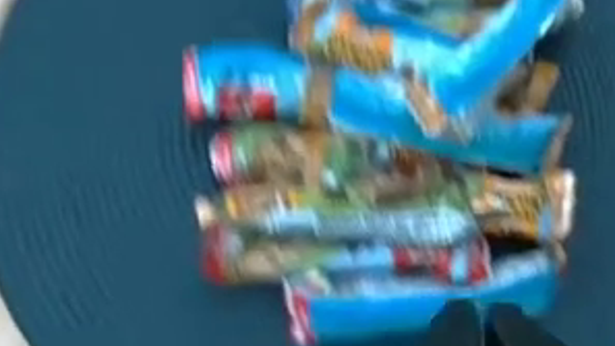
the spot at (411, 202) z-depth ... 28.6 cm.
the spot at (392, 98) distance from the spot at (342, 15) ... 4.7 cm.
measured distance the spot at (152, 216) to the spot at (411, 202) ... 13.0 cm.
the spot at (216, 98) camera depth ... 33.7 cm.
